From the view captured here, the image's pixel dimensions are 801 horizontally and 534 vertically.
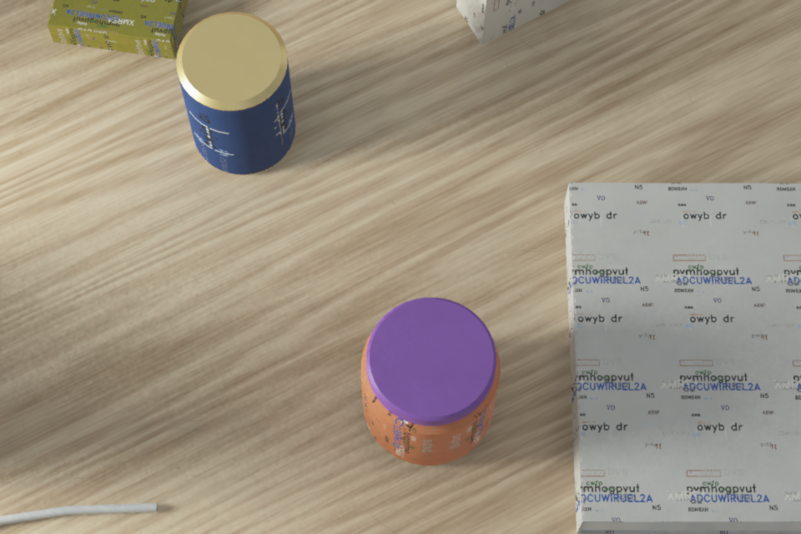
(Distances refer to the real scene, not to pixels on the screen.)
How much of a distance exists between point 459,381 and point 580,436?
10.7 cm

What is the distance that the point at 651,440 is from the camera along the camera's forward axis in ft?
3.638

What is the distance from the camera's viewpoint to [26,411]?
1.150 meters

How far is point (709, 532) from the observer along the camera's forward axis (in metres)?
1.121

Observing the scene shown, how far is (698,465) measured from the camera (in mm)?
1103

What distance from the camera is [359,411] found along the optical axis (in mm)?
1151

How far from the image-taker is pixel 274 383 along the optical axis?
3.800 ft

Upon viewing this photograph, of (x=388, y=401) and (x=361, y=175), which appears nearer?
(x=388, y=401)

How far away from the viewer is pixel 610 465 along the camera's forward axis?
1102 mm

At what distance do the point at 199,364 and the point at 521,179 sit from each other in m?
0.264

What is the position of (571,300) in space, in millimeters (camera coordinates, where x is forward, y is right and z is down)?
(1155, 117, 23)

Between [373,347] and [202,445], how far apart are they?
157 mm

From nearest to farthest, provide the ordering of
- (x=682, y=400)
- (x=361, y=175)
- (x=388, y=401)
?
(x=388, y=401) < (x=682, y=400) < (x=361, y=175)

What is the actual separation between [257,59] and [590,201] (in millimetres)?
248

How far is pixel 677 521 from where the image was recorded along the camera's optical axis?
42.89 inches

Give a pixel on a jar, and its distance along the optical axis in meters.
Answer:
(430, 380), 1.054 meters

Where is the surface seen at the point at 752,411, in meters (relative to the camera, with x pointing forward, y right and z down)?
(1.116, 0.231, 0.095)

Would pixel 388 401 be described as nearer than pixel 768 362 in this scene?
Yes
